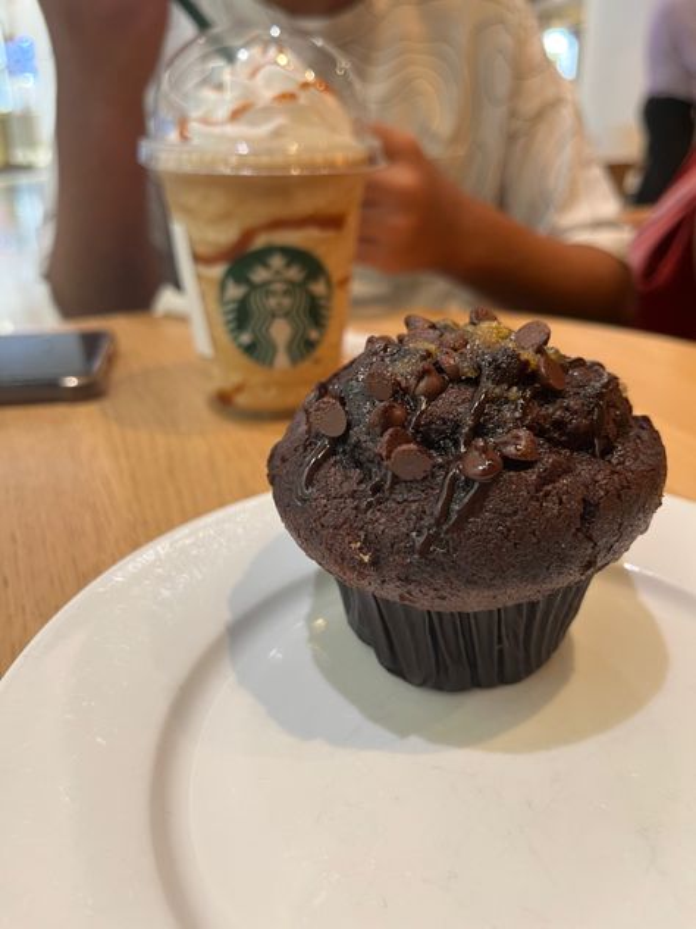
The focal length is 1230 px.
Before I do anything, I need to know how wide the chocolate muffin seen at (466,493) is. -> 9.5 centimeters
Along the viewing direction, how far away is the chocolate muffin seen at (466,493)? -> 32.7 centimeters
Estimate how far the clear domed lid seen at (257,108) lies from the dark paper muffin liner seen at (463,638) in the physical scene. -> 22.4 centimeters
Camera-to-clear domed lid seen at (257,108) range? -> 46.1 centimeters
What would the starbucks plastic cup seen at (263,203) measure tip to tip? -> 14.5 centimeters
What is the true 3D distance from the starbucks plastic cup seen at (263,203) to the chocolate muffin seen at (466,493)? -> 18.2 centimeters
